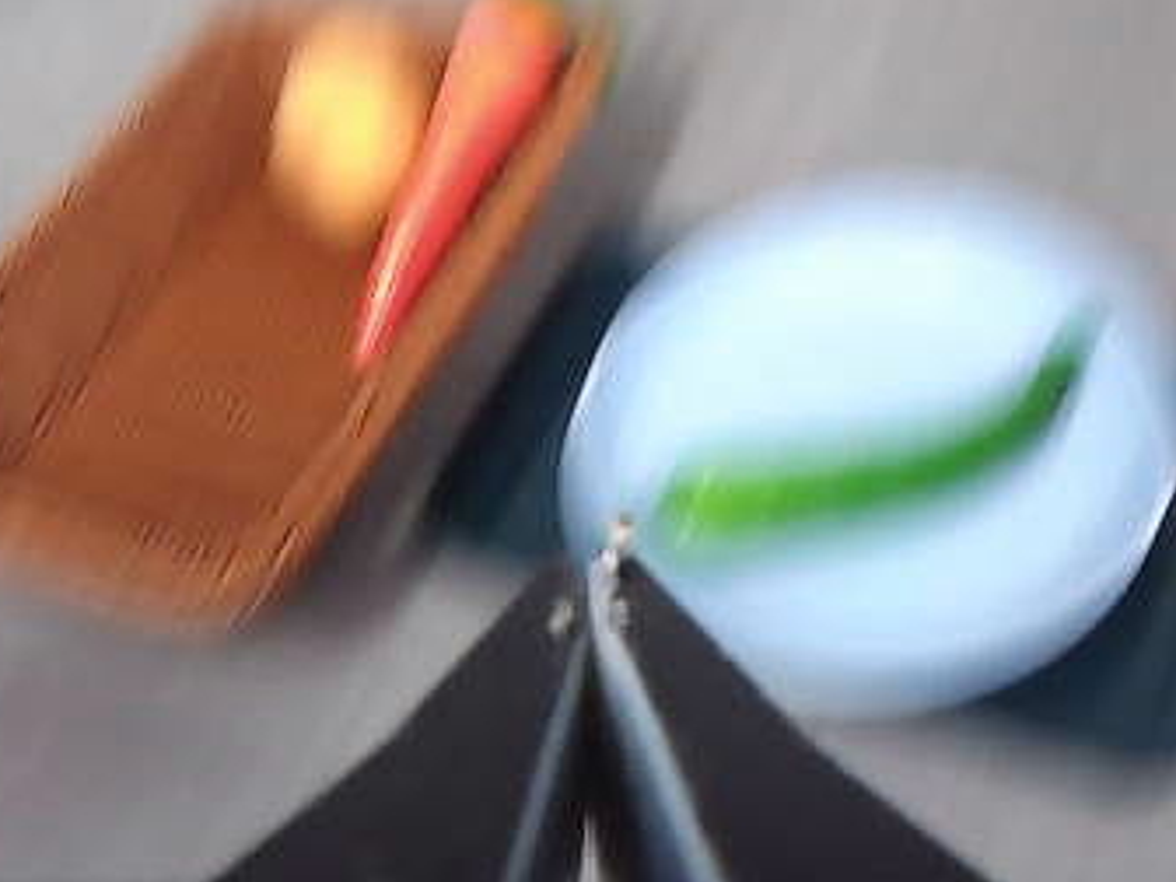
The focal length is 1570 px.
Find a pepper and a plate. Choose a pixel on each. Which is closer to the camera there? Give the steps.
Pepper: at (722, 498), depth ~ 51.9 cm
Plate: at (855, 306), depth ~ 57.7 cm
Comparison: 51.9 < 57.7
Closer to the camera: pepper
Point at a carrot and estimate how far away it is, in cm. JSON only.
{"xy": [505, 54], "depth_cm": 60.3}
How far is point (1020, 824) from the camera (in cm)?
44.7
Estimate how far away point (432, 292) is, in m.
0.55
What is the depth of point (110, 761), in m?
0.51
